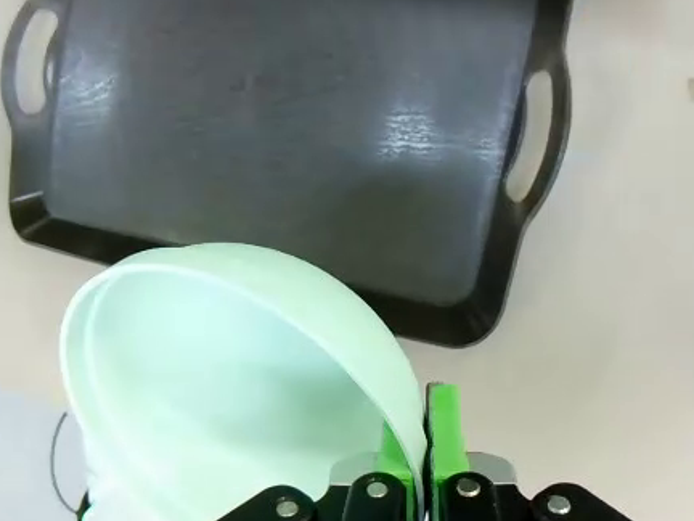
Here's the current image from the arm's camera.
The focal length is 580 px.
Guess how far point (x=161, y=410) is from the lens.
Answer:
Around 16.4 centimeters.
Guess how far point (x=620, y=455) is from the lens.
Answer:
Around 39.1 centimeters.
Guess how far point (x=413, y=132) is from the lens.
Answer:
Around 36.7 centimeters.
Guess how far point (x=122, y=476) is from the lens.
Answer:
Around 16.0 centimeters.
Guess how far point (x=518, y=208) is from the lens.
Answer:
Around 34.8 centimeters.
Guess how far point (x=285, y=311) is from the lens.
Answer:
Around 11.3 centimeters.
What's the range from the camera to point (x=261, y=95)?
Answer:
Around 38.4 centimeters.
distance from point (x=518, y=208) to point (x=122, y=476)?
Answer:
Around 27.4 centimeters.
